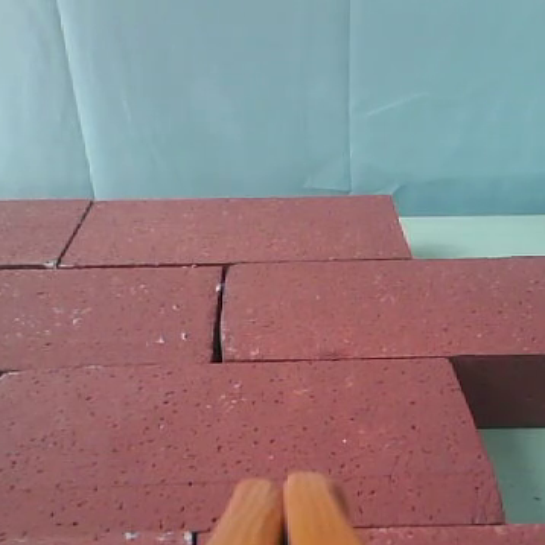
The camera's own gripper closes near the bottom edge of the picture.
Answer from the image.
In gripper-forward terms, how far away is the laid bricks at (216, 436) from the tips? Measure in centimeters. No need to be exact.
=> About 21 cm, forward only.
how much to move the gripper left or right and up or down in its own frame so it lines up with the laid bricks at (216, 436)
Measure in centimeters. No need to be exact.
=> The gripper should go 3 cm to the left and 10 cm down.
